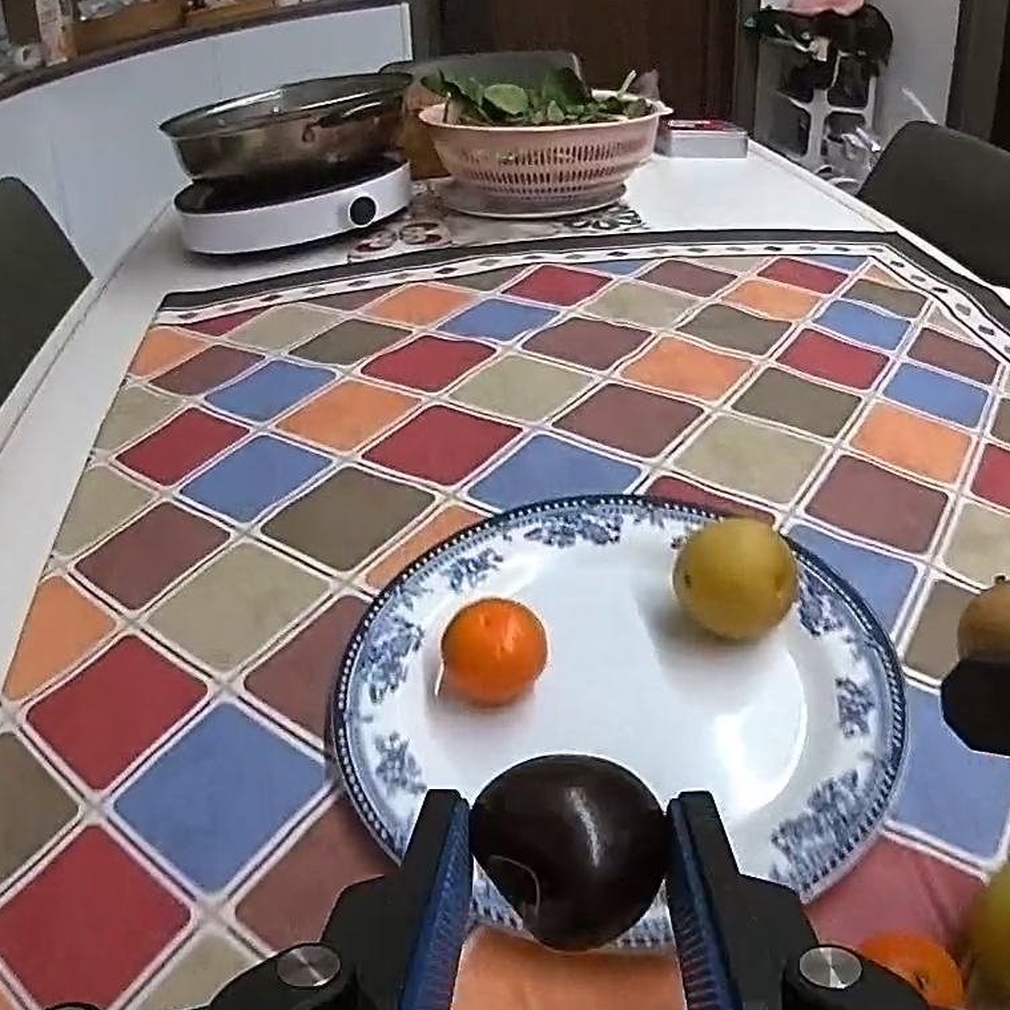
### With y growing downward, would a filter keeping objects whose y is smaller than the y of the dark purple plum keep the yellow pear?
yes

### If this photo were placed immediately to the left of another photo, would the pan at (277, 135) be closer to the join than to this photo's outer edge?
no

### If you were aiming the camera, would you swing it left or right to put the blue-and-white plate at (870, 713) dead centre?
right

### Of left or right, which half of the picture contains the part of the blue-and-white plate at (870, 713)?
right

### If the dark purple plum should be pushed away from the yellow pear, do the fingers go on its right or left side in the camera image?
right

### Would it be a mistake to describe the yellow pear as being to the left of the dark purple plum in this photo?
yes

